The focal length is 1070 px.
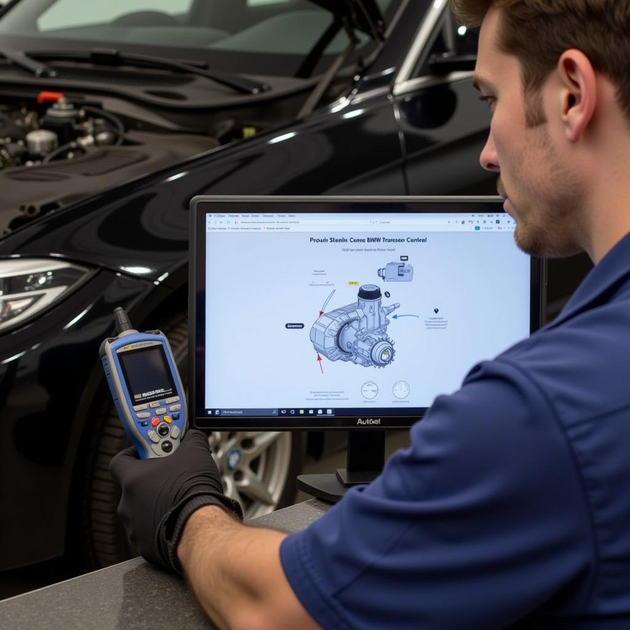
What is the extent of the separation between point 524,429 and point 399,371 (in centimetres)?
78

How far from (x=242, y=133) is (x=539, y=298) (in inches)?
62.1

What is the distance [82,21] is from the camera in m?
3.73

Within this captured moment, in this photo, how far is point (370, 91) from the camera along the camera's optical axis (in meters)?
2.96

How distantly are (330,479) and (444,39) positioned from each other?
1.73 meters

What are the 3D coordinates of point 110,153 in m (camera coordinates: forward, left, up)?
(2.93, 0.56, 0.44)

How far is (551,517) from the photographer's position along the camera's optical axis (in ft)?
3.05

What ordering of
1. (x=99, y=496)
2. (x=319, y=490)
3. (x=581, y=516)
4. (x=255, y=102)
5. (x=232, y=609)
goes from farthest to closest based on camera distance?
(x=255, y=102), (x=99, y=496), (x=319, y=490), (x=232, y=609), (x=581, y=516)

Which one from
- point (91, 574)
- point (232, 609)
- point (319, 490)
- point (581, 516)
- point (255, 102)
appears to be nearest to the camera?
point (581, 516)

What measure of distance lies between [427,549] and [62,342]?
1.54m

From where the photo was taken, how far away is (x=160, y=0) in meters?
3.75

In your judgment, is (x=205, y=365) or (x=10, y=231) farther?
(x=10, y=231)

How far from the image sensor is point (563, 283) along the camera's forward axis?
3.20m

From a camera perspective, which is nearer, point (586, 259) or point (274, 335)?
point (274, 335)

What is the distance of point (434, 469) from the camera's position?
37.7 inches

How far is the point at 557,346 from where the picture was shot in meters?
0.97

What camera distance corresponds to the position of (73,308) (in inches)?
93.7

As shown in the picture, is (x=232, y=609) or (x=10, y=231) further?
(x=10, y=231)

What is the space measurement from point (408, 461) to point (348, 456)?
2.62ft

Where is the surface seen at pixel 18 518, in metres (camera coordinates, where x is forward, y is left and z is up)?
(2.37, 0.65, -0.45)

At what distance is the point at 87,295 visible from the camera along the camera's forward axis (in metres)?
2.40

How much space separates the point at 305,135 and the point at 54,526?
45.7 inches

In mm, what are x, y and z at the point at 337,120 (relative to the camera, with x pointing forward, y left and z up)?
(2859, -60, 519)
